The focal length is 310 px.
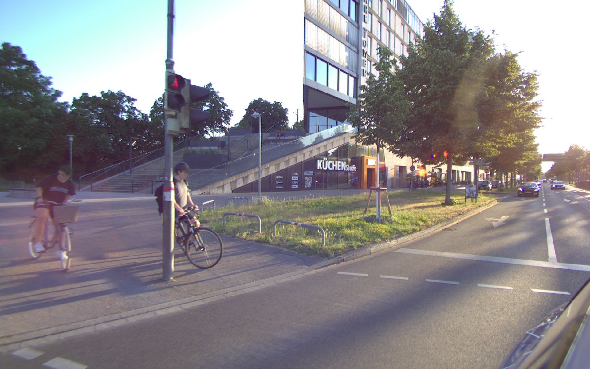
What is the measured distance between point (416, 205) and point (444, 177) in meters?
59.0

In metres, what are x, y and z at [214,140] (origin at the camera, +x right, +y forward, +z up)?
(-8.21, 32.61, 4.14)

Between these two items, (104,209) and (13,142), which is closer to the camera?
(104,209)

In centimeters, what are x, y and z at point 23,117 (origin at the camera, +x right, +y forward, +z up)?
(-2994, 3412, 688)

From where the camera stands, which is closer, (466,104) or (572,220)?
(572,220)

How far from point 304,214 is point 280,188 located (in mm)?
15961

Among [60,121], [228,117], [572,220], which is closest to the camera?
[572,220]

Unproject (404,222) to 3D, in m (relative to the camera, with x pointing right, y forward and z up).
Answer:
(3.61, 9.69, -1.28)

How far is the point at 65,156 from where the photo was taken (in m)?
40.5

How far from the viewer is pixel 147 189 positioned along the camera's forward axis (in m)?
22.5

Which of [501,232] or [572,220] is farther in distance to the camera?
[572,220]

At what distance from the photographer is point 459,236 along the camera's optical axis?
8.89 metres

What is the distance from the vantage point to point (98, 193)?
860 inches

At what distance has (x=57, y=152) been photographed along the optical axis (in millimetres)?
35512

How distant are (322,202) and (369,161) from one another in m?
24.6

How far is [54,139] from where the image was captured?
1418 inches

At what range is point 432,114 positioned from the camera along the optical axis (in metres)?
17.6

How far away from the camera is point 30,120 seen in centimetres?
3301

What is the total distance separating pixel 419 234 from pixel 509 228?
12.1 ft

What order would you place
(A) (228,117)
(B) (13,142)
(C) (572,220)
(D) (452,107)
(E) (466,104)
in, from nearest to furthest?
(C) (572,220), (E) (466,104), (D) (452,107), (B) (13,142), (A) (228,117)

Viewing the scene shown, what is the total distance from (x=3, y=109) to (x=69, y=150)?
699 cm

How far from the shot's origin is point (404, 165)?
50.2 meters

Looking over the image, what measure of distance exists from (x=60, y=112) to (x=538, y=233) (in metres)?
45.5
